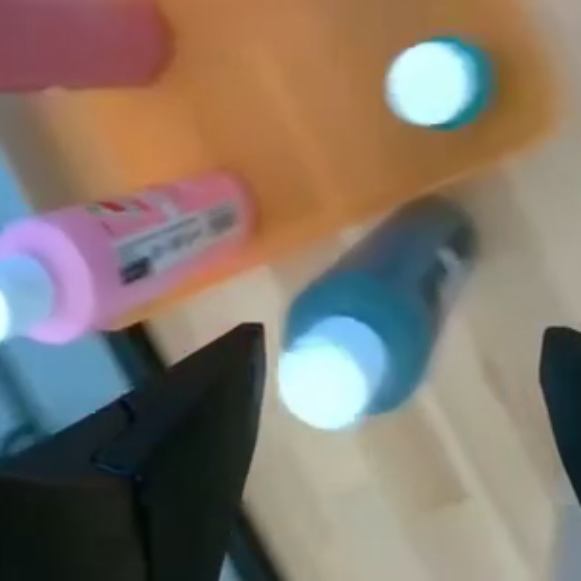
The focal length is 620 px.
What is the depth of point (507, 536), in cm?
35.0
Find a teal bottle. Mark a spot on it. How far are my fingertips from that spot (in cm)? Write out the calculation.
Where the fingertips would meet: pixel (402, 352), depth ≈ 11.0 cm
Teal bottle: pixel (368, 324), depth ≈ 18.2 cm
Ahead = object depth - fingertip depth = 18.2 - 11.0 = 7.2 cm
Right of the fingertips ≈ -0.3 cm
Down from the fingertips ≈ 0.5 cm
Distance = √(ahead² + right² + down²) = √(7.2² + (-0.3)² + 0.5²) = 7.2 cm
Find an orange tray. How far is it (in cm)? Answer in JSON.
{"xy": [303, 107], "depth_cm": 32.4}
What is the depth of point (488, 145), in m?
0.299
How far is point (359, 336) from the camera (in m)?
0.178
